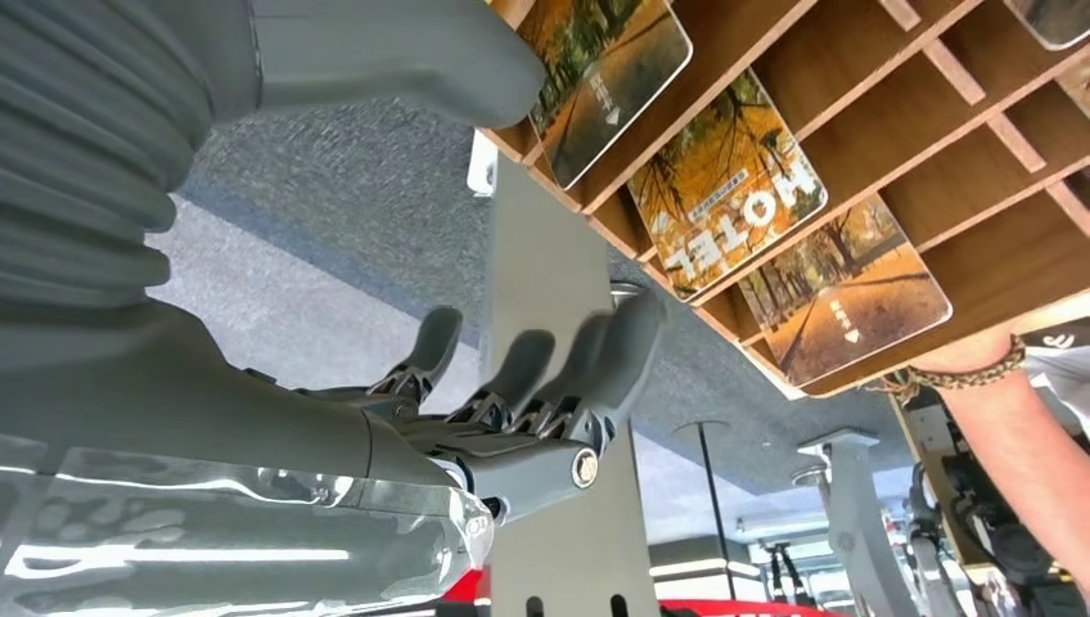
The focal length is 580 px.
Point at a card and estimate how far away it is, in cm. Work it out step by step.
Pixel: (846, 296)
Edge pixels: (764, 331), (917, 254)
Size in the image = √((917 - 764)² + (331 - 254)²) = 171 px
True size ≈ 5.2 cm
Distance = focal length · true size / size in the image = 580 · 5.2 / 171 = 17.6 cm
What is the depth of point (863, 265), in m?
0.173
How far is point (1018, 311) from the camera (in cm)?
15.9
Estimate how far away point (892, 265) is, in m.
0.166
